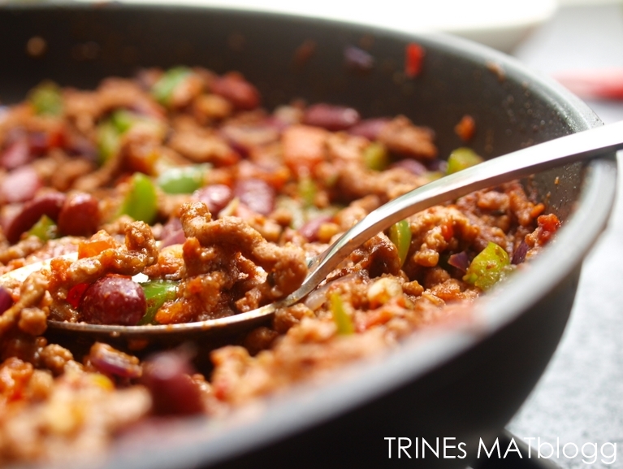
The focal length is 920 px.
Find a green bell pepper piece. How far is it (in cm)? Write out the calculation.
Location: (488, 267)
Edge pixels: (471, 284), (504, 250)
Span in pixels = √((504 - 471)² + (284 - 250)²) = 47 px
Actual span ≈ 1.1 cm
Distance from the camera = focal length × actual span / span in pixels = 920 × 1.1 / 47 = 21.5 cm
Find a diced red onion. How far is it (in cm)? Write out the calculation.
Location: (114, 362)
Edge pixels: (91, 353), (140, 374)
Span in pixels = √((140 - 91)² + (374 - 353)²) = 53 px
Actual span ≈ 1.1 cm
Distance from the camera = focal length × actual span / span in pixels = 920 × 1.1 / 53 = 19.1 cm
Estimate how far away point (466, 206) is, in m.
0.243
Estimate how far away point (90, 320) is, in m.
0.209
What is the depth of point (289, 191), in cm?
29.1
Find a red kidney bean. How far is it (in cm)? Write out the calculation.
Location: (113, 301)
Edge pixels: (80, 305), (145, 300)
Span in pixels = √((145 - 80)² + (305 - 300)²) = 65 px
Actual span ≈ 1.5 cm
Distance from the camera = focal length × actual span / span in pixels = 920 × 1.5 / 65 = 21.2 cm
